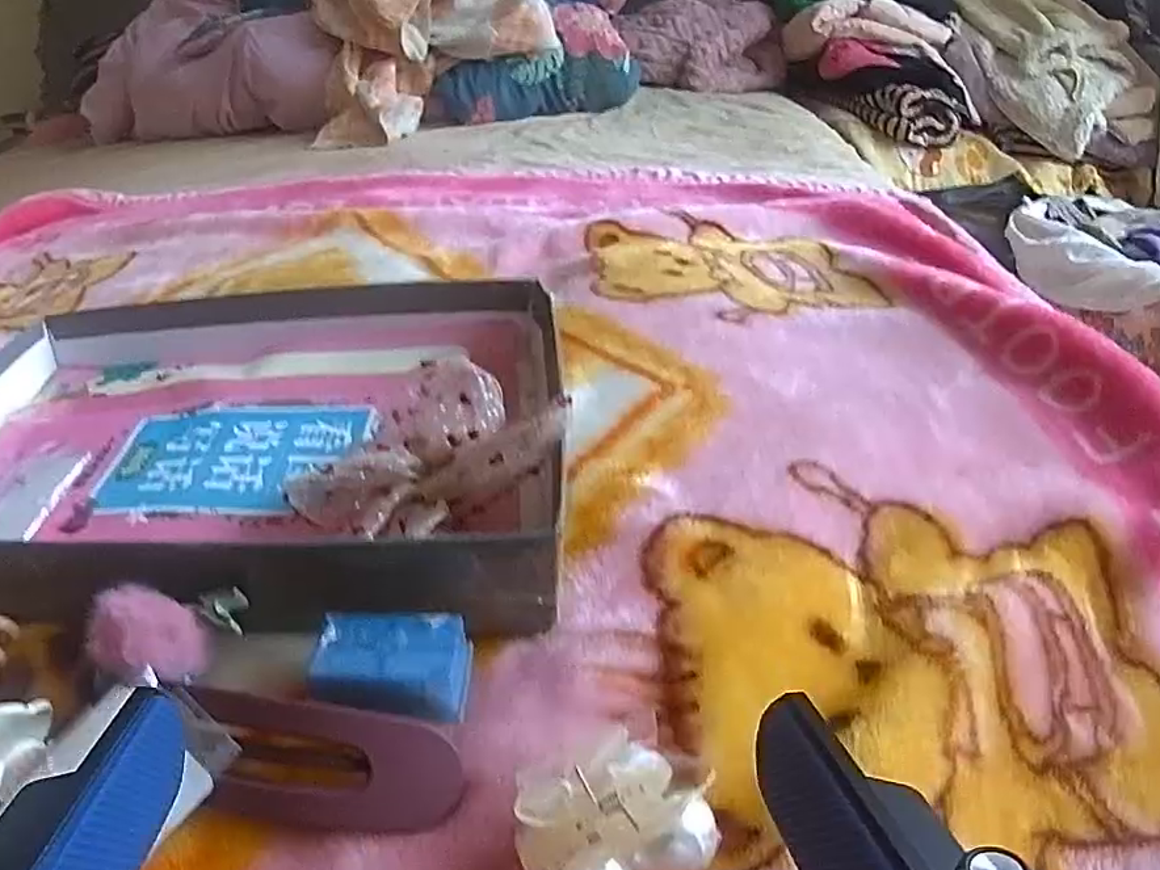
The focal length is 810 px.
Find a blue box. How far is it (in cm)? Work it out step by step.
Location: (393, 663)
Edge pixels: (305, 669), (471, 669)
Span in pixels = 471 - 305 = 166 px
Physical span ≈ 4.6 cm
Depth = focal length · physical span / span in pixels = 810 · 4.6 / 166 = 22.4 cm
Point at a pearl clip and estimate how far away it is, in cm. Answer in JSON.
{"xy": [608, 823], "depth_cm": 17.0}
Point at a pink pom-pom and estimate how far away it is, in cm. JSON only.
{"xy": [139, 633], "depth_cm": 22.4}
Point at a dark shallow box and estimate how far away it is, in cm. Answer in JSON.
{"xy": [213, 580], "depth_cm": 24.4}
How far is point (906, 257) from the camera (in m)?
0.538
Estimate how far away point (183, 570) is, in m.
0.242
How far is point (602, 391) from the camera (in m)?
0.385
